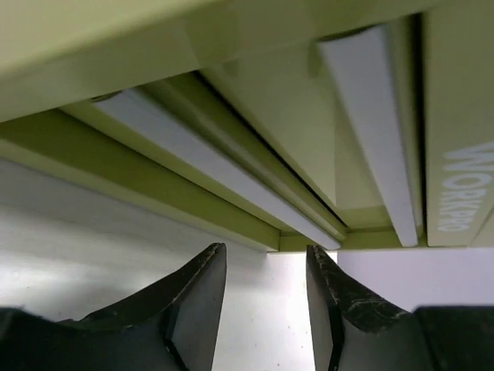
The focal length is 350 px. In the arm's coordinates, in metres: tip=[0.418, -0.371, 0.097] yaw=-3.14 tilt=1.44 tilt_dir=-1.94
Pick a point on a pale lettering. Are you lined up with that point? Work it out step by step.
Pale lettering: pixel (468, 186)
Going straight down, the gripper lands at: (118, 260)
Gap right in the picture ~ 0.013 m
Gap up in the picture ~ 0.024 m
Picture right, in the arm's axes = (cos(yaw), sin(yaw)) = (cos(-3.14), sin(-3.14)) = (-1.000, -0.002)
Picture up, in the arm's axes = (-sin(yaw), cos(yaw)) = (0.002, -1.000)
Move = gap right * picture right + gap up * picture up = 0.013 * (-1.000, -0.002) + 0.024 * (0.002, -1.000) = (-0.013, -0.024) m
Target = tip + move = (0.418, -0.371) + (-0.013, -0.024) = (0.405, -0.395) m
Distance to move = sqrt((-0.013)**2 + (-0.024)**2) = 0.027 m
Lined up (within 0.02 m)? 0.027 >= 0.02, so no
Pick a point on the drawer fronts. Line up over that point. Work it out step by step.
Drawer fronts: pixel (267, 102)
Going straight down, the gripper lands at: (118, 260)
Gap right in the picture ~ -0.047 m, after correcting for the viewing angle (in raw pixels, the point is right of the landing spot)
Gap up in the picture ~ 0.039 m
Picture right, in the arm's axes = (cos(yaw), sin(yaw)) = (cos(-3.14), sin(-3.14)) = (-1.000, -0.002)
Picture up, in the arm's axes = (-sin(yaw), cos(yaw)) = (0.002, -1.000)
Move = gap right * picture right + gap up * picture up = -0.047 * (-1.000, -0.002) + 0.039 * (0.002, -1.000) = (0.047, -0.039) m
Target = tip + move = (0.418, -0.371) + (0.047, -0.039) = (0.465, -0.410) m
Distance to move = sqrt(0.047**2 + (-0.039)**2) = 0.061 m
Already lined up (within 0.02 m)? 0.061 >= 0.02, so no
